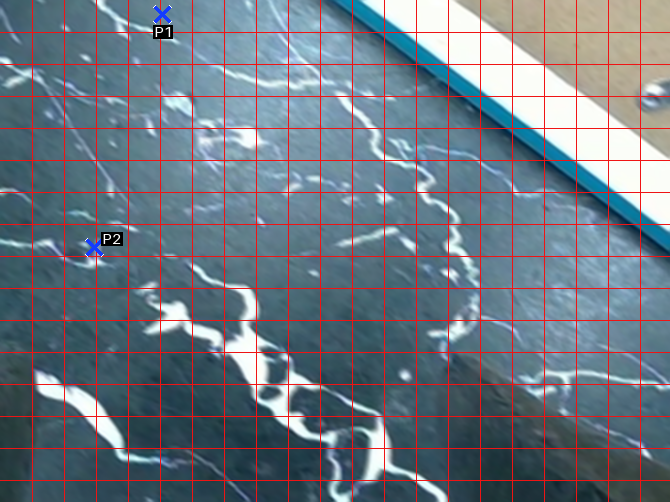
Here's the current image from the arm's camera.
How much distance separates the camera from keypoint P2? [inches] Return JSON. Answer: {"answer_in": 10.4}
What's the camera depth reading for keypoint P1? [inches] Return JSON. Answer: {"answer_in": 10.3}
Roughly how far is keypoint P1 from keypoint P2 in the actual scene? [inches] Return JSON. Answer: {"answer_in": 2.8}
